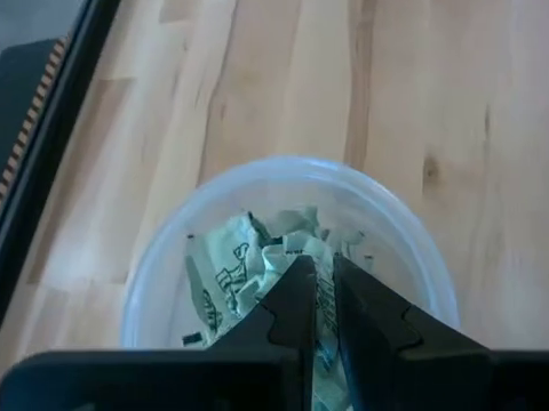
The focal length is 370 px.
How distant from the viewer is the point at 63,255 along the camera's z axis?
0.27 m

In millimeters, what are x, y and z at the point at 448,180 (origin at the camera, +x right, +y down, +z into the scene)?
(91, -13, 188)

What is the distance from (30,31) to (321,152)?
2.52m

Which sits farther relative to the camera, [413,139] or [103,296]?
[103,296]

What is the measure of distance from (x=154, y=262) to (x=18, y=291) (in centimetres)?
19.9

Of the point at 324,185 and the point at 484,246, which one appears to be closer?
the point at 324,185

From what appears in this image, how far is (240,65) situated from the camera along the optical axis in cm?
26.9

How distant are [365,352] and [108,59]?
0.34 meters

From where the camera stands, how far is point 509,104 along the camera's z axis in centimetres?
19.0

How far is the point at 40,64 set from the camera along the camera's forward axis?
75.63 inches

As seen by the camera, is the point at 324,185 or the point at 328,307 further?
the point at 324,185

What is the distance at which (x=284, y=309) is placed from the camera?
2.82 inches

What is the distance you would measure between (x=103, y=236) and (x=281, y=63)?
171mm

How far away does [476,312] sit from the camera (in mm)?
164

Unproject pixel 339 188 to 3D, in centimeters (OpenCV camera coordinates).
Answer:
(2.1, -0.5, 12.2)

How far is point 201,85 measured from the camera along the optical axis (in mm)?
275

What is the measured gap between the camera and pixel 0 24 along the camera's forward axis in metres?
2.25
